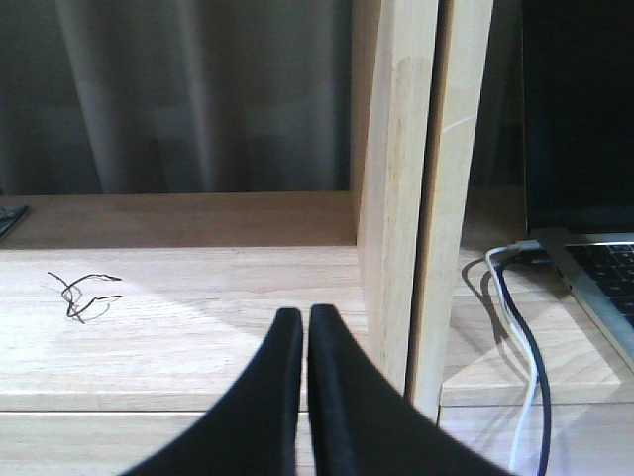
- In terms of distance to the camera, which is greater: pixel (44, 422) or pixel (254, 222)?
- That would be pixel (254, 222).
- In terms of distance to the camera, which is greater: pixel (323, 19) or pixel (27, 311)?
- That would be pixel (323, 19).
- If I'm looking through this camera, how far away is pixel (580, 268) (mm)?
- Its depth is about 393 mm.
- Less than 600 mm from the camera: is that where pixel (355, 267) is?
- Yes.
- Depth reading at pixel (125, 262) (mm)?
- Around 443 mm.
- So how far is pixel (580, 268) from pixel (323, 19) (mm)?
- Somewhere around 373 mm.
